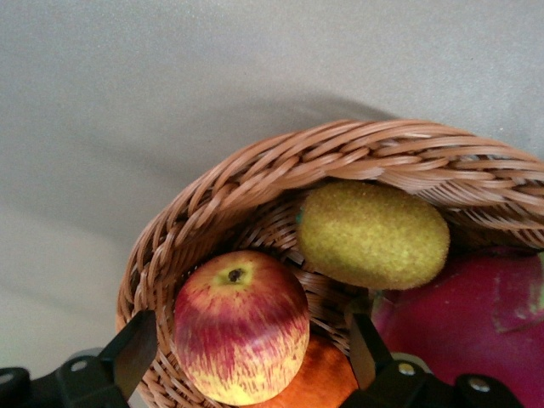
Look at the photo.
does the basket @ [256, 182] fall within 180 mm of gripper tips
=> Yes
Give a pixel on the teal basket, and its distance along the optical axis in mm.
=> Teal basket not found
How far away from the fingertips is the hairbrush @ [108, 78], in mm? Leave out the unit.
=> Can't see any hairbrush
